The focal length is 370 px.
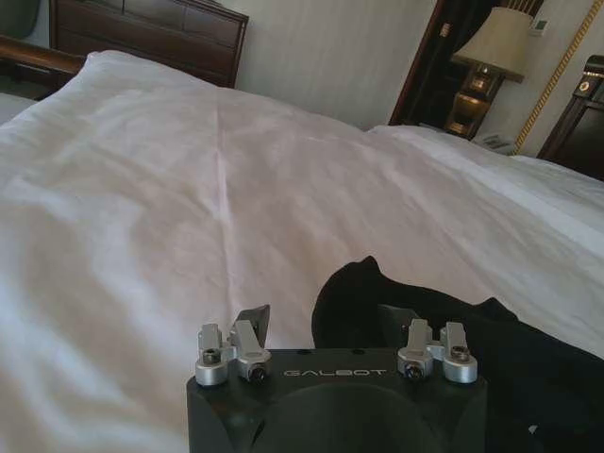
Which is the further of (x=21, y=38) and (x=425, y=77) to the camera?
(x=425, y=77)

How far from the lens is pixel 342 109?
11.200ft

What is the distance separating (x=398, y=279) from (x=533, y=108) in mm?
2209

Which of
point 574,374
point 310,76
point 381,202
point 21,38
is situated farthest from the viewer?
point 310,76

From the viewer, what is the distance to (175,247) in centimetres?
34.3

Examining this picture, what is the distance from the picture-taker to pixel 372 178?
76.1 cm

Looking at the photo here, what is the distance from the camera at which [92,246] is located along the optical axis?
1.033 feet

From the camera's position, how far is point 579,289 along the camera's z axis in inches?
23.37

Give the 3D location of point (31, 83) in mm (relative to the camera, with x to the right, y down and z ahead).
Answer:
(-1823, -1000, 2482)

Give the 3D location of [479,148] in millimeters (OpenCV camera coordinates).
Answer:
(689, -325, 1438)

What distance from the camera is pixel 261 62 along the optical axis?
3.057 m

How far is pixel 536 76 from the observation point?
2123mm

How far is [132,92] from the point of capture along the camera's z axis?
81.5cm

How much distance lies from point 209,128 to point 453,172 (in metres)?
0.752

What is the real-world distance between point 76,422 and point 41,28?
3.182 meters

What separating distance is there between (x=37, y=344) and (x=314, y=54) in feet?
10.843

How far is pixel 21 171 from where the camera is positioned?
0.389 metres

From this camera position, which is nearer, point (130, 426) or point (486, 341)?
point (130, 426)

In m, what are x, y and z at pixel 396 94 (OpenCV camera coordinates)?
(0.878, -1.283, 3.462)

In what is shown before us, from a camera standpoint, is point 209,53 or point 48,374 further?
point 209,53

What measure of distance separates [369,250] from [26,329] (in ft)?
1.168

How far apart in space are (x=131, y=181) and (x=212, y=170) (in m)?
0.120

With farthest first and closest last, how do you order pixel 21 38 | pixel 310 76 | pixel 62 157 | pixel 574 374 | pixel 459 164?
pixel 310 76
pixel 21 38
pixel 459 164
pixel 62 157
pixel 574 374
